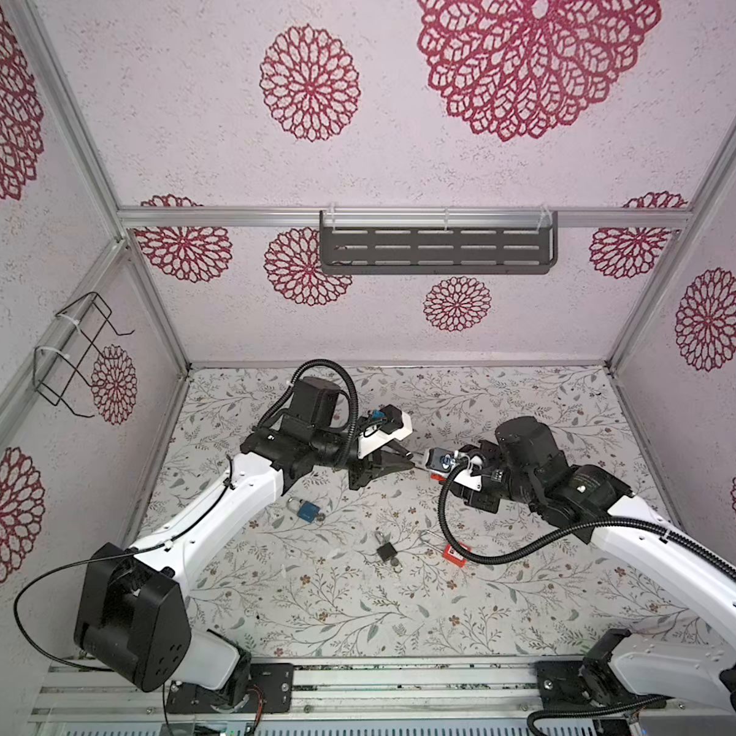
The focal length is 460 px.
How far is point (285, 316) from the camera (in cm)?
116.0
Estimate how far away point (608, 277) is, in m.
1.09
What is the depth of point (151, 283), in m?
1.06
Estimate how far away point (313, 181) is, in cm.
90.3
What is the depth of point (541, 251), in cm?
95.0
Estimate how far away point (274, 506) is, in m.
0.97
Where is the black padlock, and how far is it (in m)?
(387, 550), 0.907 m
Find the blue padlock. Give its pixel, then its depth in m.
(308, 511), 0.957 m
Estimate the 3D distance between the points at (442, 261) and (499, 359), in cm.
41.8
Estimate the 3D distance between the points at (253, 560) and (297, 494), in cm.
16.1
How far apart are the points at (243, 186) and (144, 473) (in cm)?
68.4
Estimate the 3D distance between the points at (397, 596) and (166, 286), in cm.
86.8
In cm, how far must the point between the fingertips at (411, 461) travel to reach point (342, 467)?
12.3
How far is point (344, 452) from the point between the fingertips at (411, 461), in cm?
12.8
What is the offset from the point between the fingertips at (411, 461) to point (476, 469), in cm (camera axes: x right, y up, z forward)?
8.5, 0.1, -10.2
